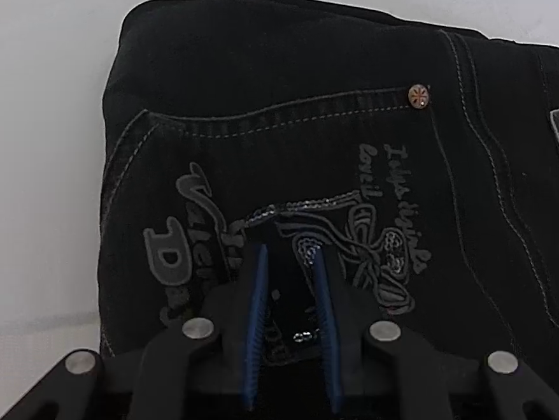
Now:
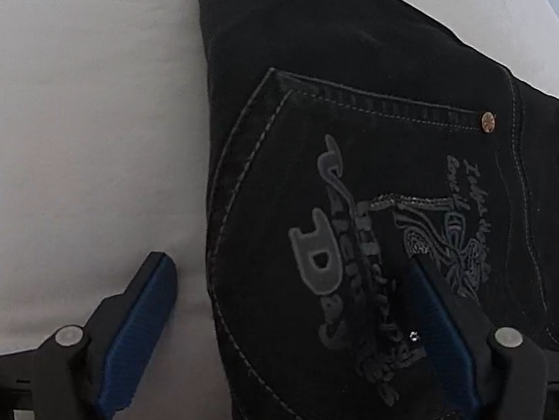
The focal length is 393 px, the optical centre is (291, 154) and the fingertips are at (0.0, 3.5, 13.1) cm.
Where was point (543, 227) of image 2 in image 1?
[530, 196]
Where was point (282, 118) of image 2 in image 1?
[145, 151]
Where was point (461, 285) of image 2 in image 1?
[379, 281]
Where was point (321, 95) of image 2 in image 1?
[188, 130]
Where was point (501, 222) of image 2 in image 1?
[447, 200]
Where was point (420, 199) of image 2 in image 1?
[315, 201]
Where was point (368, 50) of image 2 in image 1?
[248, 69]
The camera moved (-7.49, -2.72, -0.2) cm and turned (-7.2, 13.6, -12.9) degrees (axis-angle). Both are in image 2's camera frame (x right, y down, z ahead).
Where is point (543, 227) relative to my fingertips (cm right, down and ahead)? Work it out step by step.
In image 1: (530, 196)
Lens distortion: too large to triangulate
Estimated depth ≈ 17.6 cm
Right of the camera ≈ 13.4 cm
Down from the camera ≈ 3.9 cm
From the fingertips = (right, down, depth) − fingertips = (13.4, 3.9, 17.6) − (0.0, 3.5, 13.1) = (13.4, 0.4, 4.5) cm
Would the fingertips close on that exact spot? no
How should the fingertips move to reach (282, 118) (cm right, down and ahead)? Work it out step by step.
In image 1: (145, 151)
Lens distortion: small
Without the rotation = (145, 151) rotated by (7.2, -13.6, 12.9) degrees = (35, 49)
Disparity in x = 35 − 282 = -247 px
Pixels from centre = 35 − 291 = -256 px
Depth = (focal length × move right − pixels from centre × move ahead) / disparity = (393 × (-7.49) − (-256) × (-0.2)) / (-247) = (-2943.57 − 51.2) / (-247) = -2994.77 / (-247) = 12.1 cm
Right of the camera = (x − centre x) × depth / focal length = (282 − 291) × 12.1 / 393 = -0.3 cm
Down from the camera = (y − centre y) × depth / focal length = (118 − 154) × 12.1 / 393 = -1.1 cm
From the fingertips = (right, down, depth) − fingertips = (-0.3, -1.1, 12.1) − (0.0, 3.5, 13.1) = (-0.3, -4.6, -1.0) cm
Would the fingertips close on that exact spot? no
